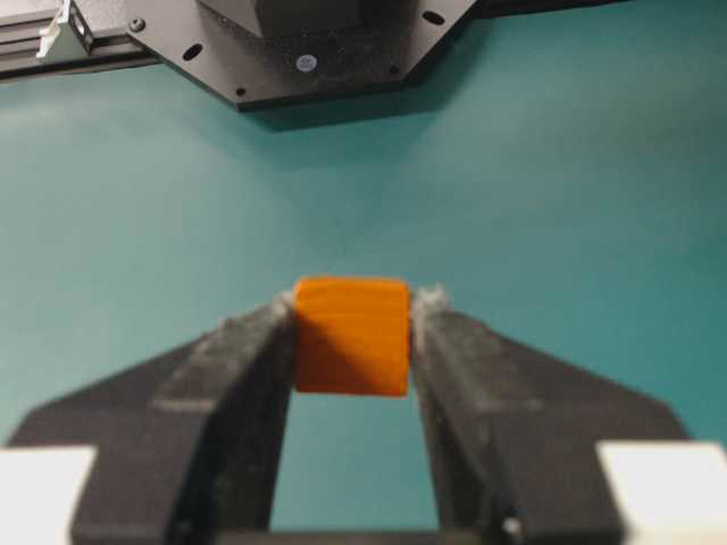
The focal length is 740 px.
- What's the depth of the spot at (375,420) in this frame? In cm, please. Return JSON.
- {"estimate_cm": 28.3}
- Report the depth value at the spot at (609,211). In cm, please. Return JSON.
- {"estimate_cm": 31.7}
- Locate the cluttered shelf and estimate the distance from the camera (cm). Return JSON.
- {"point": null, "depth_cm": null}
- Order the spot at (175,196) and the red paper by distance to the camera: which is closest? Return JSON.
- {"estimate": null}
